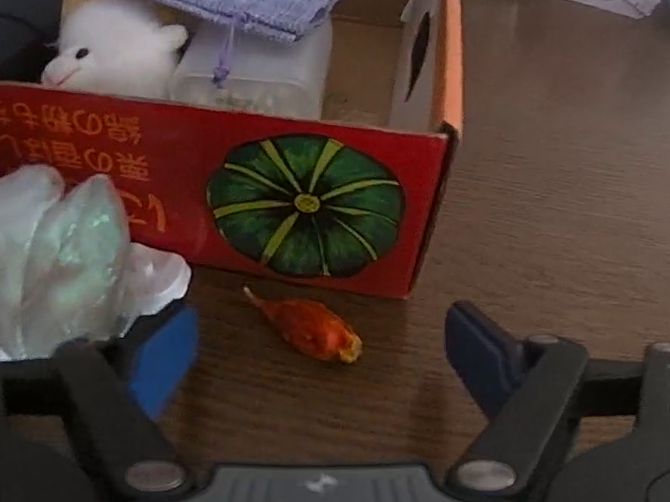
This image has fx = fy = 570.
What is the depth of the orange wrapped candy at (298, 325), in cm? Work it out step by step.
Physical size ≈ 1.6 cm
Opposite edges: (286, 343), (317, 301)
Apparent size = √((317 - 286)² + (343 - 301)²) = 52 px
Depth = focal length × physical size / apparent size = 570 × 1.6 / 52 = 17.5 cm
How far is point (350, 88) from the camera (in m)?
0.30
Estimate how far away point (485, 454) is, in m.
0.06
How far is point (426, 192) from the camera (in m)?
0.16
